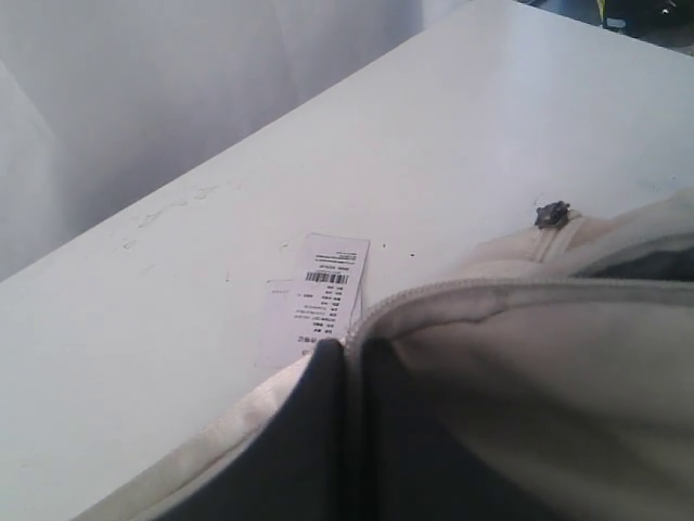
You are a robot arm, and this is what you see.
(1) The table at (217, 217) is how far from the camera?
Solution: 17.6in
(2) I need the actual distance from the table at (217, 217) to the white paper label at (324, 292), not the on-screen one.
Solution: 5.1in
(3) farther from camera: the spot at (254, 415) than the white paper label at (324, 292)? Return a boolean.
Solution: false
